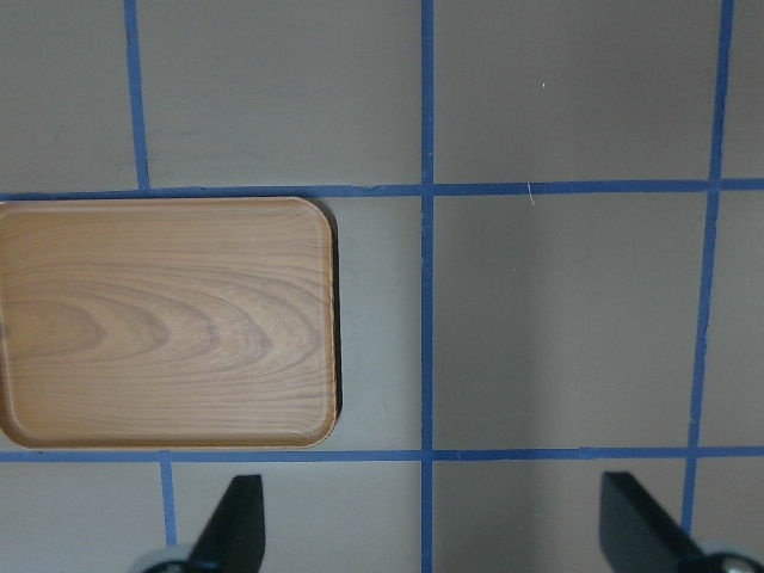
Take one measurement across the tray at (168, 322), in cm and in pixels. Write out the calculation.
Real size: about 22.6 cm
Edges: (167, 199), (169, 446)
Apparent size = sqrt((169 - 167)^2 + (446 - 199)^2) = 247 px
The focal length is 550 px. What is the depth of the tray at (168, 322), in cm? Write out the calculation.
Distance from the camera = focal length * real size / apparent size = 550 * 22.6 / 247 = 50.3 cm
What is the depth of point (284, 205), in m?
0.475
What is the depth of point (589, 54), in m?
0.453
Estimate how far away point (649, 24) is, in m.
0.449
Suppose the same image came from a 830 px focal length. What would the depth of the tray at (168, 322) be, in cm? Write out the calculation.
Distance from the camera = focal length * real size / apparent size = 830 * 22.6 / 247 = 75.9 cm
